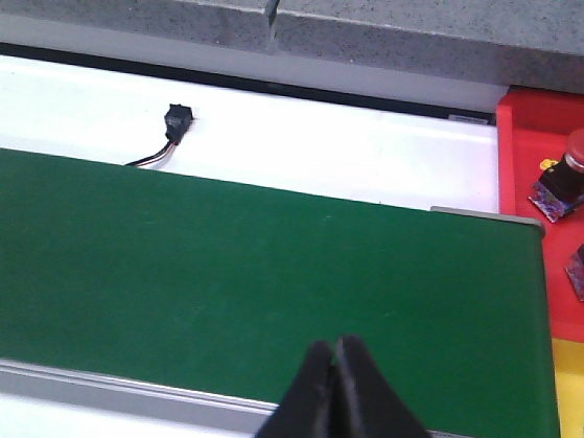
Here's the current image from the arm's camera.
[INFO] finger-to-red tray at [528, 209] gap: 37.3 cm
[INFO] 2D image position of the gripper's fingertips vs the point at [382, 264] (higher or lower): lower
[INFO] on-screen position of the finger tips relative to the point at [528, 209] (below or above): below
